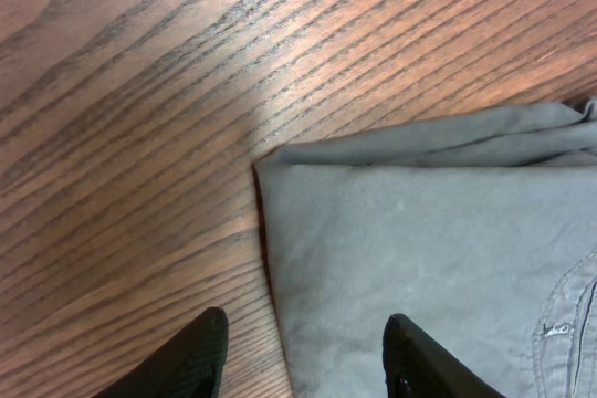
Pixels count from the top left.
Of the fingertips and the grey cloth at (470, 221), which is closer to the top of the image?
The grey cloth at (470, 221)

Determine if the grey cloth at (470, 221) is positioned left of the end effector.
Nope

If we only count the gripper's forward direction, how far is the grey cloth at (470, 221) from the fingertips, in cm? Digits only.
7.9

